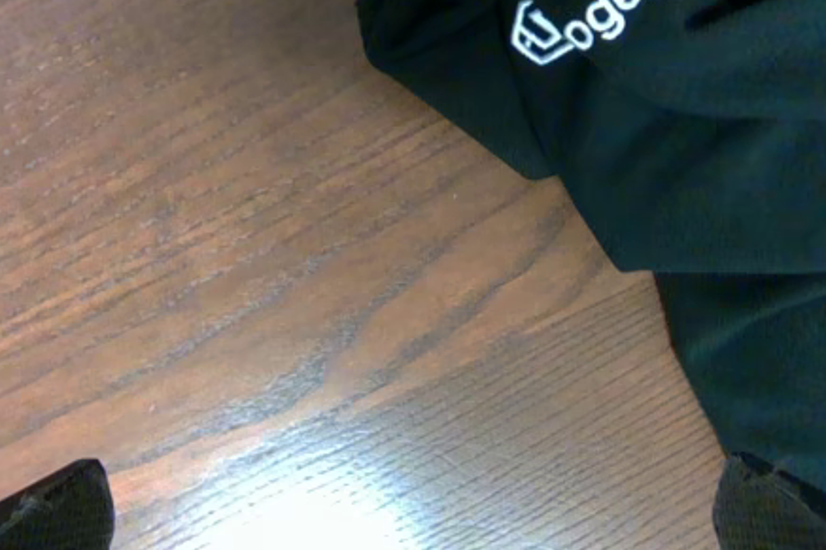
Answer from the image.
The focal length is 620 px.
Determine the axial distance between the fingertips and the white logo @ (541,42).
143 millimeters
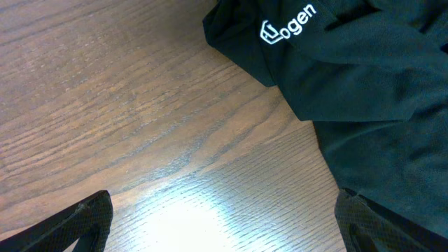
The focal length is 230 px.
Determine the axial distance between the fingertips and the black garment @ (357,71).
137 millimeters
